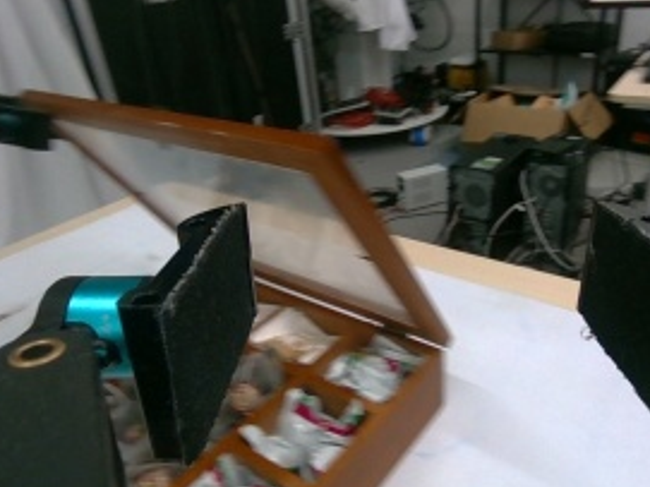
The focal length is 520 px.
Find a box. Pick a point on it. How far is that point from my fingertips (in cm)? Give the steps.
Where the fingertips would meet: pixel (417, 295), depth ≈ 11.2 cm
Box: pixel (512, 109), depth ≈ 245.1 cm
Ahead = object depth − fingertip depth = 245.1 − 11.2 = 233.9 cm
Right of the fingertips ≈ 63.0 cm
Down from the fingertips ≈ -74.2 cm
Distance = √(ahead² + right² + down²) = √(233.9² + 63.0² + (-74.2)²) = 253.3 cm
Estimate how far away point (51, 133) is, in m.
0.324
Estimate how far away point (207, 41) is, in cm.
195.7
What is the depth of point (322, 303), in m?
0.401
